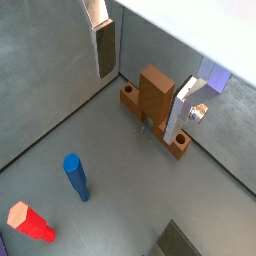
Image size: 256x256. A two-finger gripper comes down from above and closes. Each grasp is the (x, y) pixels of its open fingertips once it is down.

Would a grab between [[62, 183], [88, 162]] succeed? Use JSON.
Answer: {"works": true}

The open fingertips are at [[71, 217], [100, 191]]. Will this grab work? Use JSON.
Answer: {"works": false, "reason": "misses"}

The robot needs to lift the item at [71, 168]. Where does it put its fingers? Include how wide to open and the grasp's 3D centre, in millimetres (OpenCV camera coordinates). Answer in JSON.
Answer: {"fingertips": [[62, 186], [90, 164]], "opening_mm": 45, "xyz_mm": [-72, 52, 233]}

